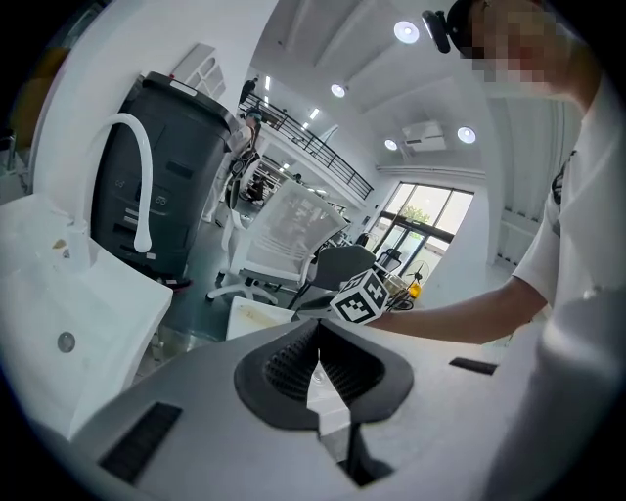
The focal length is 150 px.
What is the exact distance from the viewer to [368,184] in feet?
20.021

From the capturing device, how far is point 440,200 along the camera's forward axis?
4.052 meters

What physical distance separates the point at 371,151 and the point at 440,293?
5.883 meters

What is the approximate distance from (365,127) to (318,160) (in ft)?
7.811

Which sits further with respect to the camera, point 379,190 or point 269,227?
point 379,190

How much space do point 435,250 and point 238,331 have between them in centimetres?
524.5

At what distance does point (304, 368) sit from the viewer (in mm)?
83

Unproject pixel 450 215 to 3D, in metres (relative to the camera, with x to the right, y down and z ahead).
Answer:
(4.281, -0.993, 3.631)

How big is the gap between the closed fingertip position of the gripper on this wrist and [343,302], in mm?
136

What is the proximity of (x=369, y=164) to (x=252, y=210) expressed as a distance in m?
5.284

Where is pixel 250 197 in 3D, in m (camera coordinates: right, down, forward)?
(-1.996, -1.575, 4.300)

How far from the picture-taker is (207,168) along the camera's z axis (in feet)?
1.817

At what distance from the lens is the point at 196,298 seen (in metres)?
0.747

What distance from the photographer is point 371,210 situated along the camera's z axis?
604.9 cm

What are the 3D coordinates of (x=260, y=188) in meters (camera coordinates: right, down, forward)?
(-1.694, -1.857, 4.322)

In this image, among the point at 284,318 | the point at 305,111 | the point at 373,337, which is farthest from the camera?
the point at 305,111

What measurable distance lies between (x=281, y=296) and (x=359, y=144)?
6583 mm

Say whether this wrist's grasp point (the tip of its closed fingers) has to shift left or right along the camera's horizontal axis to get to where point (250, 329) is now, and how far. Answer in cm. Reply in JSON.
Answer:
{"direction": "left", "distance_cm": 18.4}

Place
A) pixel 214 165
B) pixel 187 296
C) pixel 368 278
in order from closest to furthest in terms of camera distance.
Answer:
1. pixel 368 278
2. pixel 214 165
3. pixel 187 296

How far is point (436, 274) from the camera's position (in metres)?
3.294

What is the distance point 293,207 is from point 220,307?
30.85 inches

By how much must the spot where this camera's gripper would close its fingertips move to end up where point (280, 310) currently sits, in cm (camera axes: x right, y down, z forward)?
(-13.0, 17.3, 38.6)

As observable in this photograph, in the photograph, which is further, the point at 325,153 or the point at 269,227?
the point at 325,153

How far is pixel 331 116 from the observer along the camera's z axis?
14.646ft

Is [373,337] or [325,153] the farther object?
[325,153]

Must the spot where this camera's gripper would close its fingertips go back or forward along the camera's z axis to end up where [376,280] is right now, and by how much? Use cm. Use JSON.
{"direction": "forward", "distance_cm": 14.3}

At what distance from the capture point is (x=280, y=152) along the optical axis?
4.957 meters
